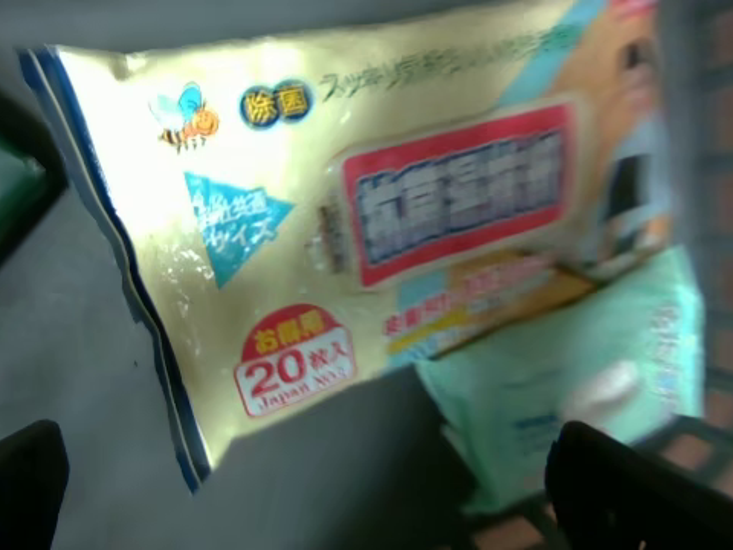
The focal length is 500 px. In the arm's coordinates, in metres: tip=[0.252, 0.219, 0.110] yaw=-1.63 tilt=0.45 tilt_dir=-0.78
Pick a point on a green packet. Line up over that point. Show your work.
Green packet: pixel (597, 364)
Where the gripper would land: (242, 357)
Error right in the picture ≈ 0.142 m
Error up in the picture ≈ -0.013 m
Picture right, in the arm's axes = (cos(yaw), sin(yaw)) = (cos(-1.63), sin(-1.63)) = (-0.059, -0.998)
Picture up, in the arm's axes = (-sin(yaw), cos(yaw)) = (0.998, -0.059)
Move = error right × picture right + error up × picture up = 0.142 × (-0.059, -0.998) + (-0.013) × (0.998, -0.059) = (-0.021, -0.141) m
Goal = tip + move = (0.252, 0.219) + (-0.021, -0.141) = (0.231, 0.078) m
Length of the move = √((-0.021)² + (-0.141)²) = 0.143 m
Lined up before moving (within 0.02 m)? 0.143 ≥ 0.02, so no
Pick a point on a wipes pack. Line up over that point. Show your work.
Wipes pack: pixel (367, 188)
Where the gripper would land: (242, 357)
Error right in the picture ≈ 0.039 m
Error up in the picture ≈ 0.053 m
Picture right, in the arm's axes = (cos(yaw), sin(yaw)) = (cos(-1.63), sin(-1.63)) = (-0.059, -0.998)
Picture up, in the arm's axes = (-sin(yaw), cos(yaw)) = (0.998, -0.059)
Move = error right × picture right + error up × picture up = 0.039 × (-0.059, -0.998) + 0.053 × (0.998, -0.059) = (0.051, -0.042) m
Goal = tip + move = (0.252, 0.219) + (0.051, -0.042) = (0.303, 0.177) m
Length of the move = √(0.051² + (-0.042)²) = 0.066 m
Lined up before moving (within 0.02 m)? 0.066 ≥ 0.02, so no
